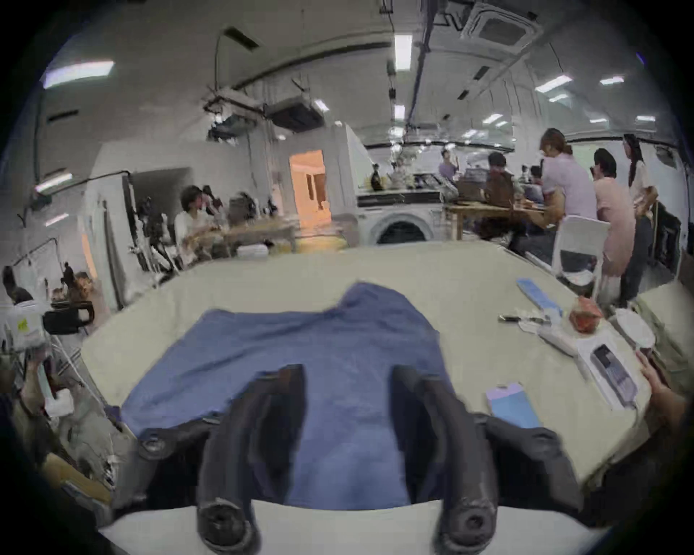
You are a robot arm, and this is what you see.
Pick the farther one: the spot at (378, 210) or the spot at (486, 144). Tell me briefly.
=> It would be the spot at (486, 144).
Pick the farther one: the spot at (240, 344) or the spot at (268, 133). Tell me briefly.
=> It would be the spot at (268, 133).
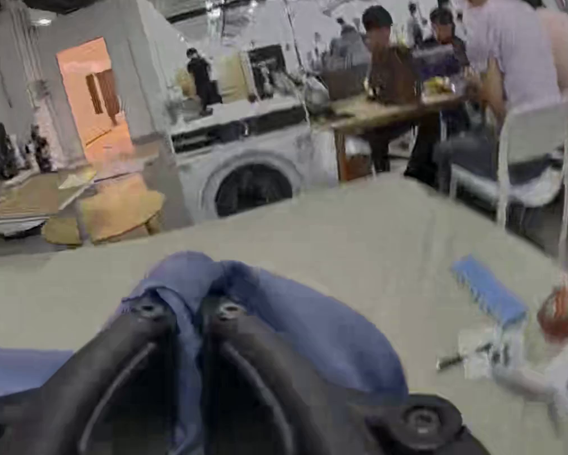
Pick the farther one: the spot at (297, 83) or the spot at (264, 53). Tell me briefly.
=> It would be the spot at (264, 53).
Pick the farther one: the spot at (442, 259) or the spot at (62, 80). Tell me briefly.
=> It would be the spot at (62, 80).
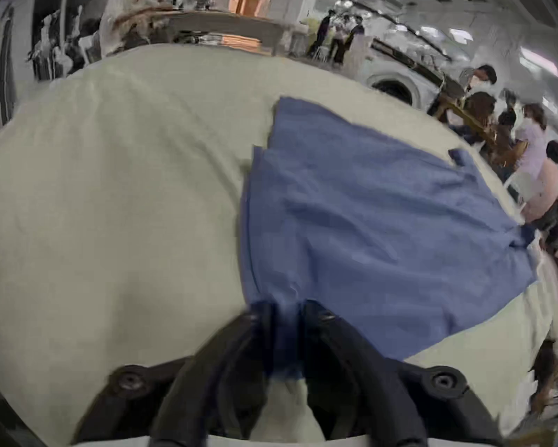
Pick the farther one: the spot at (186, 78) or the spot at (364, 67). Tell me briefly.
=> It would be the spot at (364, 67).
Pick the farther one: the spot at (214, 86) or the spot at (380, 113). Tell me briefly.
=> It would be the spot at (380, 113).
